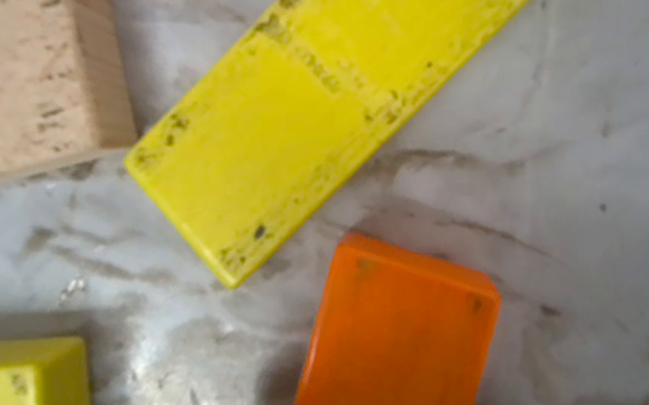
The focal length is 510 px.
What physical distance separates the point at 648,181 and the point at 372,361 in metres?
0.059

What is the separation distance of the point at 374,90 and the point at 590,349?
0.200 feet

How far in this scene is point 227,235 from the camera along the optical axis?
89 mm

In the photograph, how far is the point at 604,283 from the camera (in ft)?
0.304

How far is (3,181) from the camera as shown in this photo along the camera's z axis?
102 millimetres

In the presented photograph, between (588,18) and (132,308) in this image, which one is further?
(132,308)

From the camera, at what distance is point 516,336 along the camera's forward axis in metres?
0.096

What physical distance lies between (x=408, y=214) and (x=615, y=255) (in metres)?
0.039

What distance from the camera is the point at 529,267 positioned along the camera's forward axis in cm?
9.5

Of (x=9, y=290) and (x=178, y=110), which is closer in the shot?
(x=178, y=110)

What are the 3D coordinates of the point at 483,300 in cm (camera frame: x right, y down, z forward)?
(2.6, 1.5, 8.2)

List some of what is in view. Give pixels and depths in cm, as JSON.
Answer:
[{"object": "flat yellow block", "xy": [372, 29], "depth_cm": 8.1}, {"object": "orange block", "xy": [396, 330], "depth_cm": 8.5}]

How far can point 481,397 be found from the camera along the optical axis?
0.324 ft

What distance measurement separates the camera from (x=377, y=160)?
97 mm

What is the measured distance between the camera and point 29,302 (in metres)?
0.112

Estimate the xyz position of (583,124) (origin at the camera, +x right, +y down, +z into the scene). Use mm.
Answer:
(49, -14, 90)

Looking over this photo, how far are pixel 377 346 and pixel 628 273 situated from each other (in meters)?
0.049
